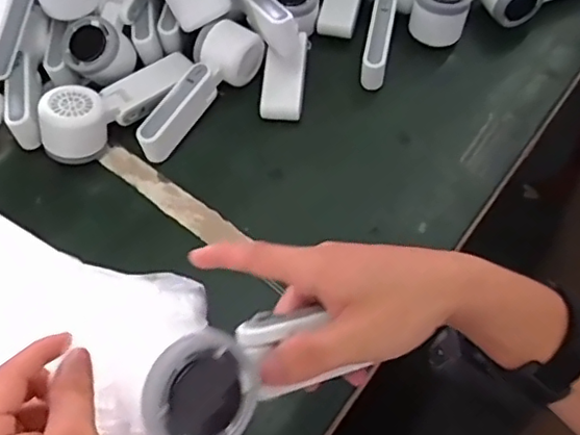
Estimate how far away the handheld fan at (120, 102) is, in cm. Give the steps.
Edges: (37, 109), (192, 65)
True size ~ 15.8 cm
Size in the image = sqrt((192 - 37)**2 + (109 - 65)**2) = 161 px
Focal length ~ 600 px
Distance = focal length * true size / size in the image = 600 * 15.8 / 161 = 58.9 cm
